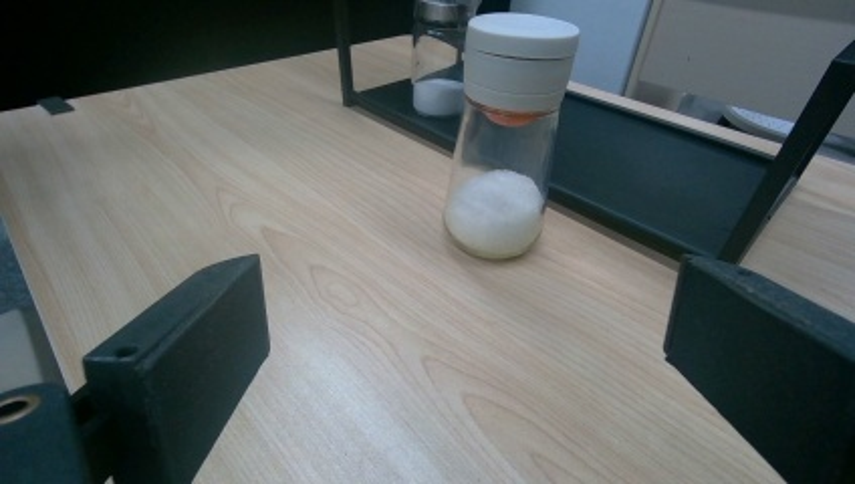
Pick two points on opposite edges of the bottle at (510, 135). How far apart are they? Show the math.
Actual size ≈ 5.5 cm
Edges: (460, 130), (552, 141)
Size in the image = sqrt((552 - 460)^2 + (141 - 130)^2) = 93 px
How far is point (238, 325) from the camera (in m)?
0.079
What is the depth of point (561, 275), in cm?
29.1
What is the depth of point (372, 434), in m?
0.197
